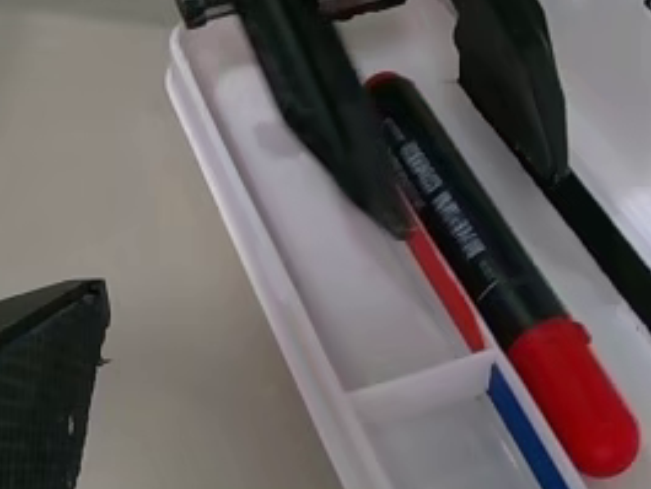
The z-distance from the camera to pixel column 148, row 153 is 0.26 m.
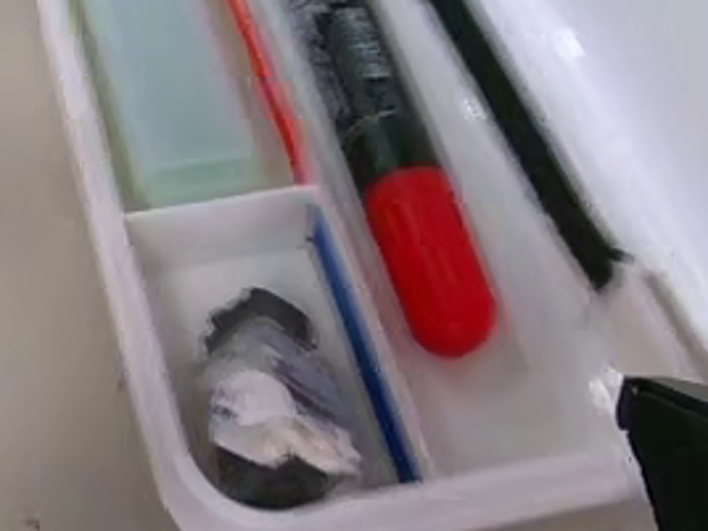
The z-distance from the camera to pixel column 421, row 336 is 0.18 m.
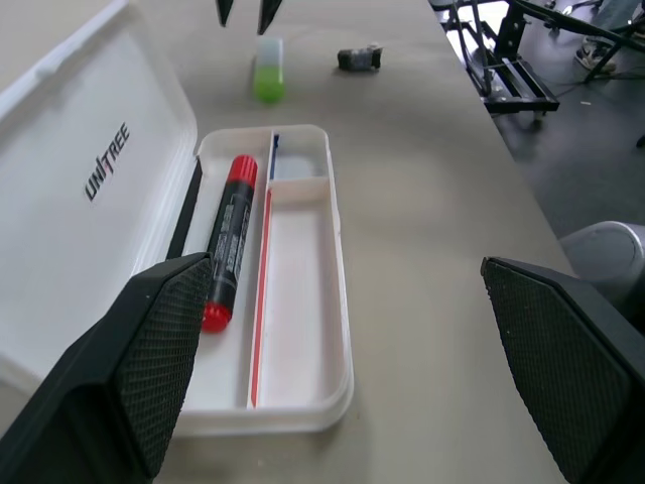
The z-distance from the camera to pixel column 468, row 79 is 0.31 m.
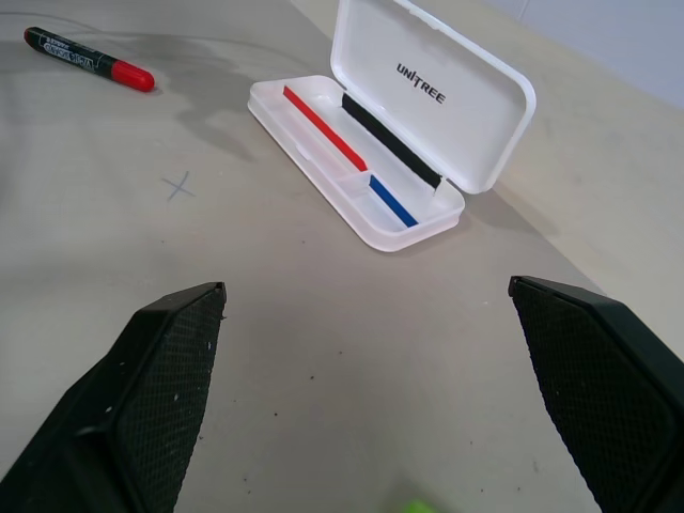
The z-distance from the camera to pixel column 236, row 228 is 0.26 m.
